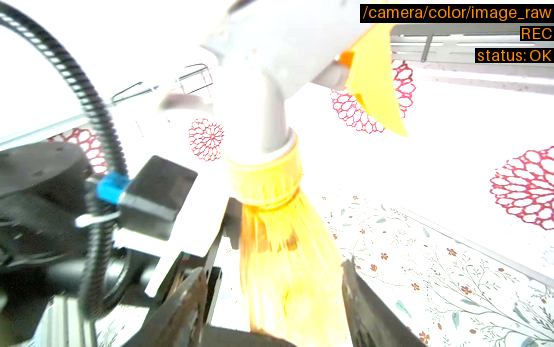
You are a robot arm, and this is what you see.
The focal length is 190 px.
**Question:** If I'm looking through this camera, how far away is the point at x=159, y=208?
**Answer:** Estimated at 8.9 cm.

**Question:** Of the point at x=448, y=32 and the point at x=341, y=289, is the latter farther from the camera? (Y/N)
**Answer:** N.

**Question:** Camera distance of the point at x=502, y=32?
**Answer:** It's 20.8 cm away.

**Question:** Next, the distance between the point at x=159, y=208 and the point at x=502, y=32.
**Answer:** The distance is about 35.7 cm.

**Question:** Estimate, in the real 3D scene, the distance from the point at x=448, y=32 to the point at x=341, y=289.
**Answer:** Roughly 31.1 cm.

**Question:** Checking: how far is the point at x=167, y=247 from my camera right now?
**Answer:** About 9.9 cm from the camera.

